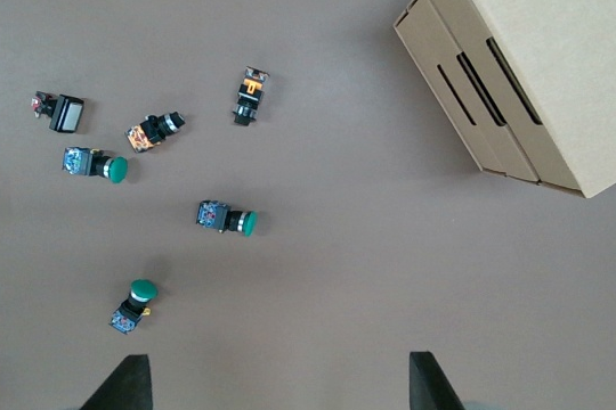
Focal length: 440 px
which direction should the robot hand go, and how much, to face the box located at (536,33) straight on
a) right 0.201 m, up 0.174 m
b) left 0.201 m, down 0.174 m
c) left 0.201 m, up 0.174 m
d) right 0.201 m, down 0.174 m
a)
find the forward offset of the box located at (536,33) from the fingertips along the tool axis
a) 0.219 m
b) 0.142 m
c) 0.060 m
d) 0.092 m
a)
